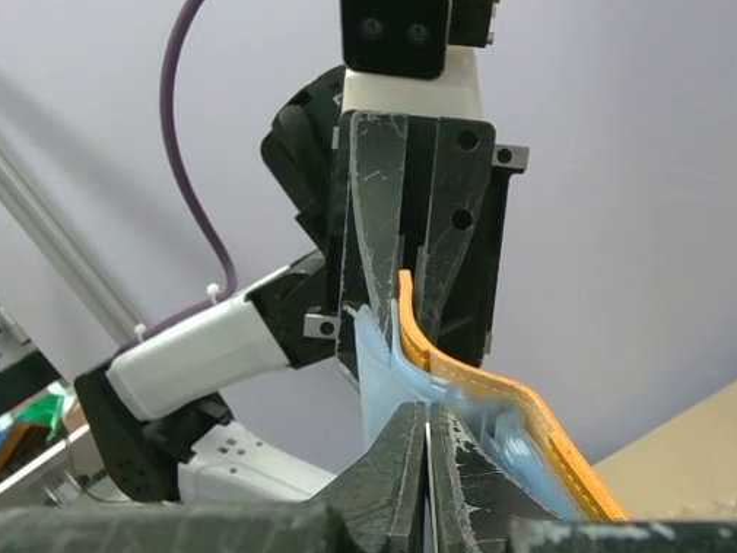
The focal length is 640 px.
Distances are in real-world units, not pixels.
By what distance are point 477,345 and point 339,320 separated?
0.06 m

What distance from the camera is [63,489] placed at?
1.20 metres

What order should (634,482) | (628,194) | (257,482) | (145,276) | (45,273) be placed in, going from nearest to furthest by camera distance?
(257,482), (634,482), (628,194), (145,276), (45,273)

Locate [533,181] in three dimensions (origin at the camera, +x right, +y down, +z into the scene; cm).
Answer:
(18.0, -10.3, 68.0)

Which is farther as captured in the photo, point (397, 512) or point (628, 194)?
point (628, 194)

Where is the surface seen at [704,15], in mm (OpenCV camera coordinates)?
(337, -263, 612)

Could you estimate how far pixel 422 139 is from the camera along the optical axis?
0.24 meters

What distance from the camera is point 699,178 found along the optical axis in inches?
25.30

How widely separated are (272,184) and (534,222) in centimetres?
29.4

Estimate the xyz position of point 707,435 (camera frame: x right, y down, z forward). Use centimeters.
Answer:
(33.6, 15.8, 58.8)

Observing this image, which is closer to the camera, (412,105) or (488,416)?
(488,416)

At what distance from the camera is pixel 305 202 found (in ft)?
1.17

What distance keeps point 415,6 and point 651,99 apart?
492 millimetres

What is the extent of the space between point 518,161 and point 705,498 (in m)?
0.42

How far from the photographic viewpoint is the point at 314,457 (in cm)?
79.2

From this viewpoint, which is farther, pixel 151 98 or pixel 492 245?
pixel 151 98

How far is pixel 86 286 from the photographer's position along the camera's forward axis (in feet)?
2.55

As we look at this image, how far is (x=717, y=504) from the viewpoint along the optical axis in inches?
19.53

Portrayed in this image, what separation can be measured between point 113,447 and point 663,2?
25.64 inches

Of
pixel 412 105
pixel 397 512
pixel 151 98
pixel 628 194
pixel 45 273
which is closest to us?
pixel 397 512

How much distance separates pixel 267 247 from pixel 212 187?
91 millimetres

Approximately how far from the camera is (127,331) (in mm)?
780

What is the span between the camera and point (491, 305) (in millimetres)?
265
